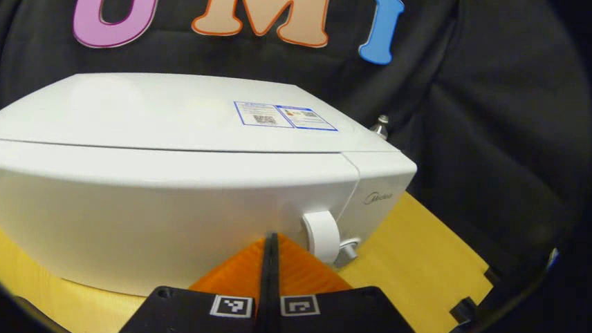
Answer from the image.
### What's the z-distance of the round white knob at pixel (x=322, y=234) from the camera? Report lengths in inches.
Estimated at 5.2 in.

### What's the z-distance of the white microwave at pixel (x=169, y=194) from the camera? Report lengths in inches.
Estimated at 3.6 in.

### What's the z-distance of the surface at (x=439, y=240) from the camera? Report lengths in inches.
Estimated at 17.0 in.

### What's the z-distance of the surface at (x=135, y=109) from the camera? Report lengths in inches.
Estimated at 5.2 in.

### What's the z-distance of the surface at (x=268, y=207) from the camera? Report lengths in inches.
Estimated at 4.8 in.

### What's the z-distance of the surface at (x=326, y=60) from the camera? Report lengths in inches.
Estimated at 20.6 in.

